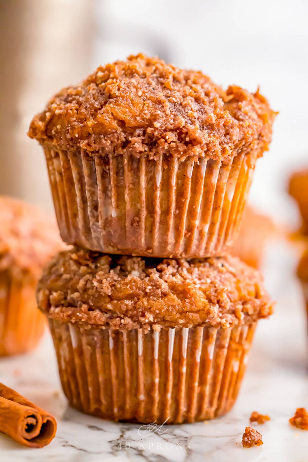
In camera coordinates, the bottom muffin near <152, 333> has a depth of 25.3 centimeters.
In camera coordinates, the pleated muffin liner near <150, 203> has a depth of 25.0 centimeters.
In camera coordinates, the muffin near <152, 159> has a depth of 24.4 centimeters.
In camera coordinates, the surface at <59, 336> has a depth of 26.9 centimeters.
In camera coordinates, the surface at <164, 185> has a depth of 24.9 centimeters.
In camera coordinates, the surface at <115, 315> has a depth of 24.9 centimeters.
